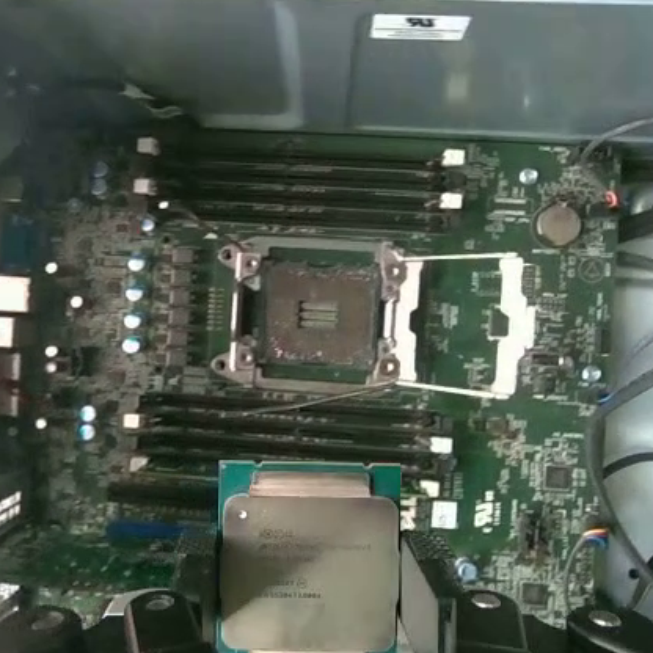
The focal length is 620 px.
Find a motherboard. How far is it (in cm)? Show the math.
Position in the image: (266, 297)
Edge pixels: (34, 362), (604, 389)
Span in pixels = √((604 − 34)² + (389 − 362)²) = 571 px
Actual span ≈ 28.8 cm
Distance from the camera = focal length × actual span / span in pixels = 620 × 28.8 / 571 = 31.3 cm
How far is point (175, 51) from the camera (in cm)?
23.7
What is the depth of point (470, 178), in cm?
31.0
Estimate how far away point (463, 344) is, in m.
0.309
